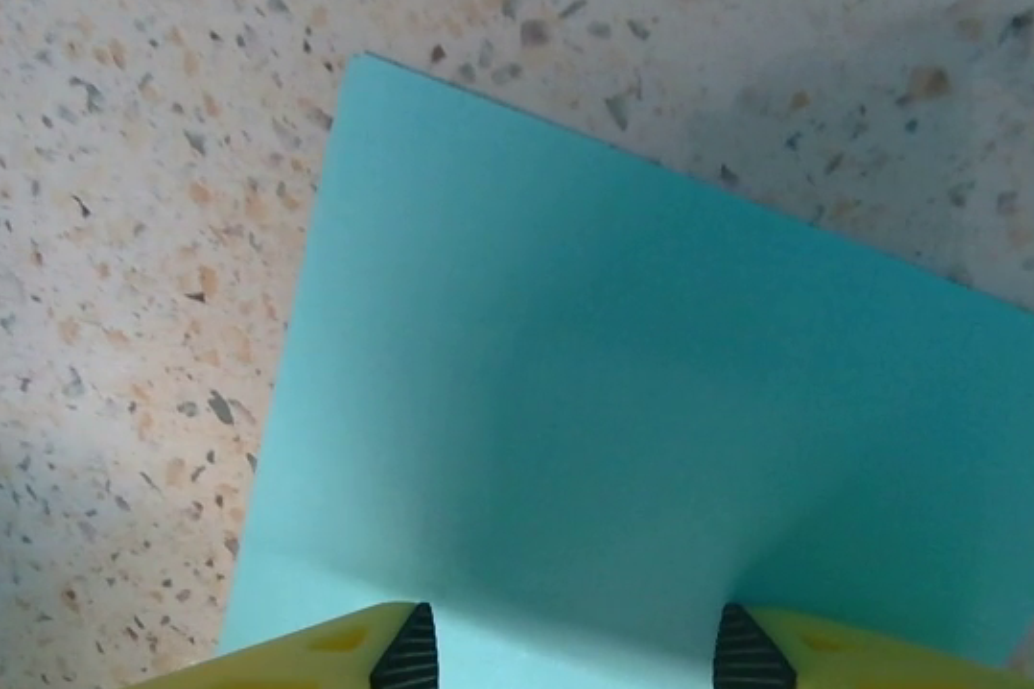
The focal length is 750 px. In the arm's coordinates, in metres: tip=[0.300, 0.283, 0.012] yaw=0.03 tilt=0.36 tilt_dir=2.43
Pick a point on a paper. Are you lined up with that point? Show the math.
Paper: pixel (595, 400)
Where the gripper would land: (591, 618)
Gap right in the image: about 0.001 m
Gap up in the image: about 0.030 m
Image right, in the arm's axes = (cos(yaw), sin(yaw)) = (cos(0.03), sin(0.03)) = (1.000, 0.030)
Image up, in the arm's axes = (-sin(yaw), cos(yaw)) = (-0.030, 1.000)
Move = gap right * image right + gap up * image up = 0.001 * (1.000, 0.030) + 0.030 * (-0.030, 1.000) = (0.000, 0.030) m
New position = tip + move = (0.300, 0.283) + (0.000, 0.030) = (0.300, 0.313) m
Length of the move = sqrt(0.000^2 + 0.030^2) = 0.030 m
Lined up (within 0.02 m)? 0.030 >= 0.02, so no
